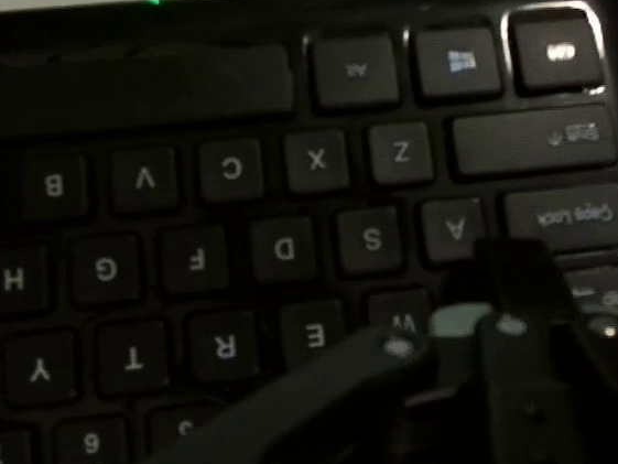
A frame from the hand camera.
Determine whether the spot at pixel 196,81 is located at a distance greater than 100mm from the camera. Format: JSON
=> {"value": true}
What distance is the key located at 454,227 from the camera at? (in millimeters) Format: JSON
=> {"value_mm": 176}
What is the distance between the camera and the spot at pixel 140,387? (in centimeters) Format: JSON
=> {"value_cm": 17.1}
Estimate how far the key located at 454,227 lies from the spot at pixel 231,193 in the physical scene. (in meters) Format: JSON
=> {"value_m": 0.049}
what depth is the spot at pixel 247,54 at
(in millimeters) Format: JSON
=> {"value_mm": 183}
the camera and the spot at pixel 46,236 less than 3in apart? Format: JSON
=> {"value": false}
